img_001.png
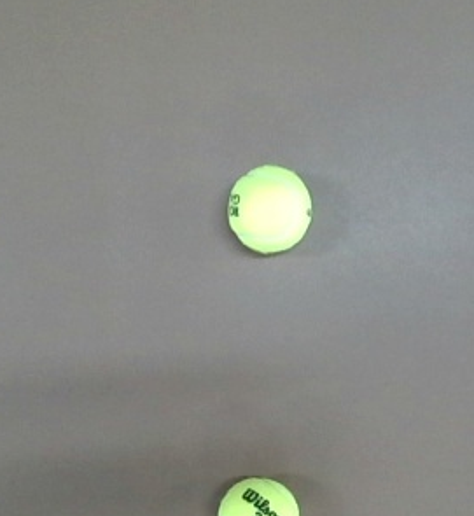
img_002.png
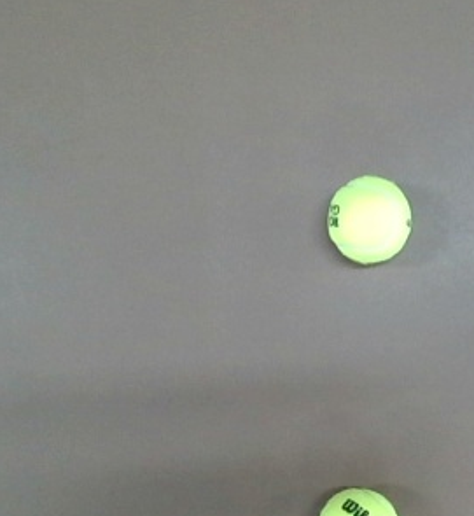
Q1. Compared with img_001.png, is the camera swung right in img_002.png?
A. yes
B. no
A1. B. no

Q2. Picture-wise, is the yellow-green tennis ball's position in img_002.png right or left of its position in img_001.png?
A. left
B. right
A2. B. right

